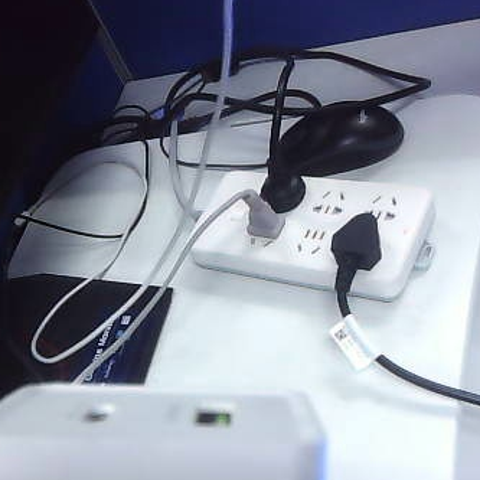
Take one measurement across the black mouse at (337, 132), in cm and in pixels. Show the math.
Actual size: about 5.7 cm
Edge pixels: (330, 105), (348, 169)
Size in the image = sqrt((348 - 330)^2 + (169 - 105)^2) = 66 px
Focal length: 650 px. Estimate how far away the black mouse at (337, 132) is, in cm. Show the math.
Depth = focal length * actual size / size in the image = 650 * 5.7 / 66 = 56.1 cm
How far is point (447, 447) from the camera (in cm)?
40.9
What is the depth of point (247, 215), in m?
0.542
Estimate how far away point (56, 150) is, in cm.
74.5
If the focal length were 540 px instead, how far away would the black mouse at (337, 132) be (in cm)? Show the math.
Depth = focal length * actual size / size in the image = 540 * 5.7 / 66 = 46.6 cm
